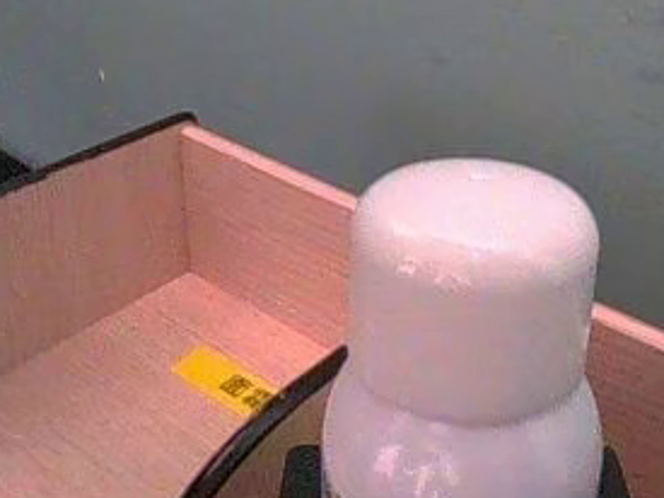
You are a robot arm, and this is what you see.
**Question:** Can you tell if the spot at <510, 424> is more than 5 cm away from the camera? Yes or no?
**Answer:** yes

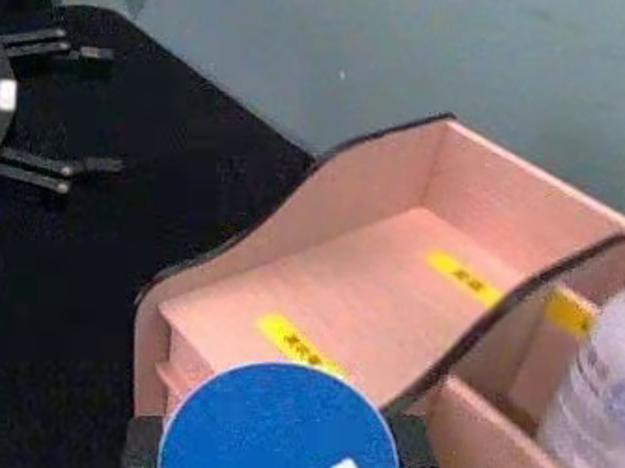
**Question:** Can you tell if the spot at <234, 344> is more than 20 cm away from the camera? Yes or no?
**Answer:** yes

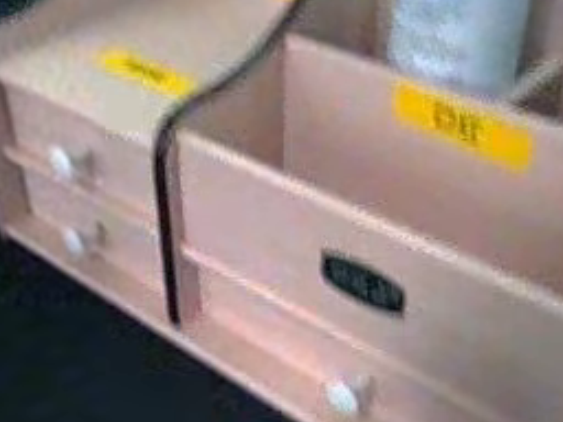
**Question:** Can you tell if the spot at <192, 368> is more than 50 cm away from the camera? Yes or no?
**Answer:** no

